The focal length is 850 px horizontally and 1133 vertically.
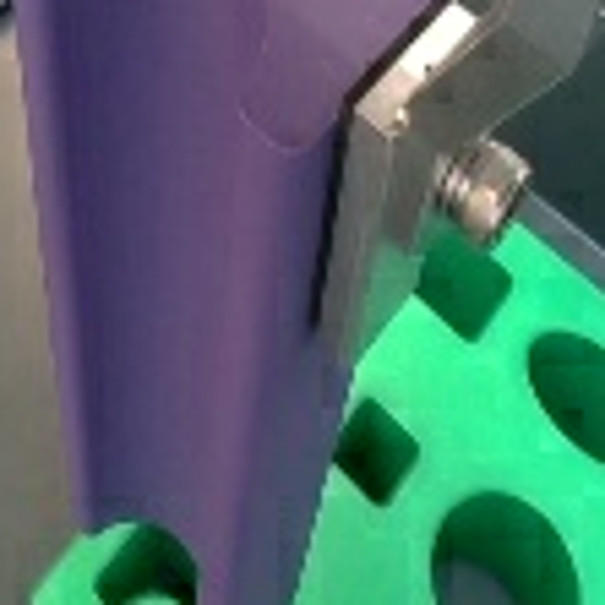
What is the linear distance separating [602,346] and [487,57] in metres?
0.27

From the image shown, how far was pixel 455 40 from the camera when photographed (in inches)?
4.39

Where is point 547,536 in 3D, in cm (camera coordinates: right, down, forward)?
(8.9, 6.5, 32.9)

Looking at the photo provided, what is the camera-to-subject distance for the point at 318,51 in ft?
0.37

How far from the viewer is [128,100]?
5.66 inches

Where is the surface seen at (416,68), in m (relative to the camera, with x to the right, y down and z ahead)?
(0.014, -0.022, 0.111)

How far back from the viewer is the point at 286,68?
112mm

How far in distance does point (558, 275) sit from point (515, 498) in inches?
3.28

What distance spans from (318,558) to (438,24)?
0.21 meters

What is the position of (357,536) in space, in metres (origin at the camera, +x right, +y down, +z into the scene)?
(0.019, 0.063, 0.312)

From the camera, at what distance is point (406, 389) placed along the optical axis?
0.34 m

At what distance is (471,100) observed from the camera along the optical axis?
0.11 metres

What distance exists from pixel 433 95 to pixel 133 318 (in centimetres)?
8.5

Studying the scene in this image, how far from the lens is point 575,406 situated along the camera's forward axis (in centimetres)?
38.6

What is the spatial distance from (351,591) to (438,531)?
44 mm

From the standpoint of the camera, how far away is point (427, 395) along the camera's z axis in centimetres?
34.2

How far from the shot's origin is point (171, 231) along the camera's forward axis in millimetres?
158
